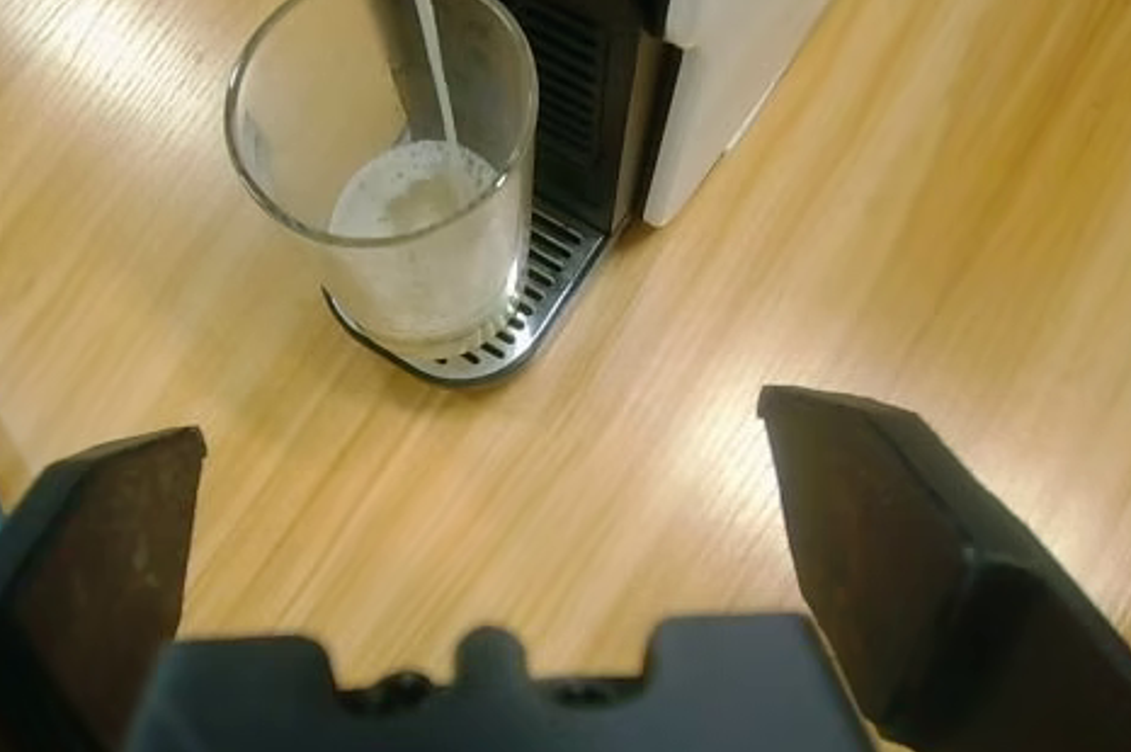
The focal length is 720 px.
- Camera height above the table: 25.3 centimetres.
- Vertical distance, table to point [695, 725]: 20.0 centimetres.
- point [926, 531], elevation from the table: 17.1 centimetres.
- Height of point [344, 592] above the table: 0.0 centimetres.
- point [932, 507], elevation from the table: 17.1 centimetres.
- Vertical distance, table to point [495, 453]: 0.0 centimetres.
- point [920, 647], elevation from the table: 16.9 centimetres.
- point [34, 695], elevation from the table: 17.7 centimetres.
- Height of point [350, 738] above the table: 20.1 centimetres.
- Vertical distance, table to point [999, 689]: 17.2 centimetres.
